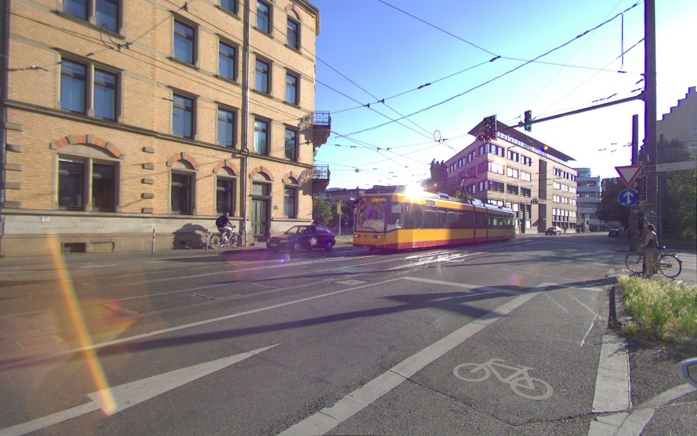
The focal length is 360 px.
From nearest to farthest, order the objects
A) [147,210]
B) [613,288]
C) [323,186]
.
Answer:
[613,288]
[147,210]
[323,186]

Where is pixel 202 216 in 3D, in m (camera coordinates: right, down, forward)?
(-7.38, -0.19, 17.75)

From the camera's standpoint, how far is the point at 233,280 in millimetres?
8565

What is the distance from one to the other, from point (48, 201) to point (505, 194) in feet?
252

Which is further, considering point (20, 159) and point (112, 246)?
point (112, 246)

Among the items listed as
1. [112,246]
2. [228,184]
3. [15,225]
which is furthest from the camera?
[228,184]

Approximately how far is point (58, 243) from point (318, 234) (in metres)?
10.6

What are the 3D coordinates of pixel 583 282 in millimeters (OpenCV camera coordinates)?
(6128, 1567, 9436)

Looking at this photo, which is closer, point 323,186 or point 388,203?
point 388,203

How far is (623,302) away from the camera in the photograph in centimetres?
622

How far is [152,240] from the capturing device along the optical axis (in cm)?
1570

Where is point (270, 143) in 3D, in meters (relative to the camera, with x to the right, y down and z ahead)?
(-4.81, -4.41, 21.26)

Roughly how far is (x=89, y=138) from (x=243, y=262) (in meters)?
7.92

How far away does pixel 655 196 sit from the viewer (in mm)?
35995

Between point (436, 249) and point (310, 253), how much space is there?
734 cm

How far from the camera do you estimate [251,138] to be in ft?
66.2

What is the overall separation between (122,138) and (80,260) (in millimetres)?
5183

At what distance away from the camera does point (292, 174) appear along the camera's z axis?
22759 mm

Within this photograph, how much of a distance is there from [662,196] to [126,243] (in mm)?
49554

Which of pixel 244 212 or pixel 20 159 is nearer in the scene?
pixel 20 159

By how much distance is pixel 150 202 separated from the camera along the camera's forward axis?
15.8 metres

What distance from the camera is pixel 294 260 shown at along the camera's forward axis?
12911 millimetres

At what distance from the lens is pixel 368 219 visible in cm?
1834
